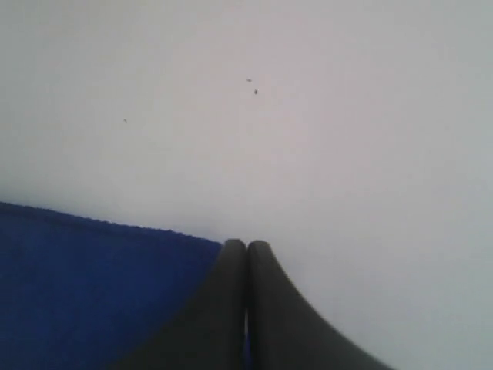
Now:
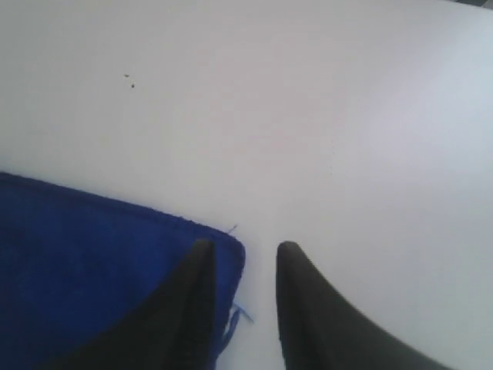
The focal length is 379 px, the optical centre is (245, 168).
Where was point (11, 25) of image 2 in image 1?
[140, 31]
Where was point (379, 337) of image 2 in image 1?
on the gripper
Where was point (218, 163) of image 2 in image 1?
[365, 172]
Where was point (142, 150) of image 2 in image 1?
[268, 157]
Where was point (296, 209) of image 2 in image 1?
[488, 238]
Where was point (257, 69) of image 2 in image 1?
[419, 42]
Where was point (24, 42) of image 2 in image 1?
[151, 47]
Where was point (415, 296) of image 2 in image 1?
out of view
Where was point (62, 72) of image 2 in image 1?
[186, 75]
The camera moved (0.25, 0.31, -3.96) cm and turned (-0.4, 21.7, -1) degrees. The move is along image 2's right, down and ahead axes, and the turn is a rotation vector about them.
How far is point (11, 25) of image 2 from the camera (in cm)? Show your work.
In image 1: (140, 31)
Lens distortion: small
Without the rotation = (140, 31) rotated by (0.4, -21.7, 1) degrees = (-40, -5)
Disparity in x = -40 - 11 = -51 px
Pixels from centre = -40 - 245 = -285 px
Depth = (focal length * move right - pixels from centre * move ahead) / disparity = (379 * 0.25 - (-285) * (-3.96)) / (-51) = (94.75 - 1128.6) / (-51) = -1033.85 / (-51) = 20.3 cm
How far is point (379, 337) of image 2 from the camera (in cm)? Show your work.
In image 1: it moves with the camera, so can't triangulate
Depth by eye: about 6.9 cm
